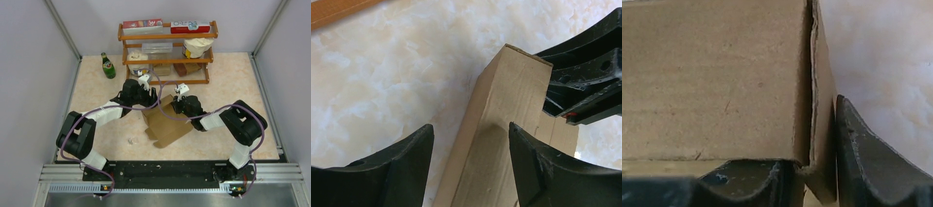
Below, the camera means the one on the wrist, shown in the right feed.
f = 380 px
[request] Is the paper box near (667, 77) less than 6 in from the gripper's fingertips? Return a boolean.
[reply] True
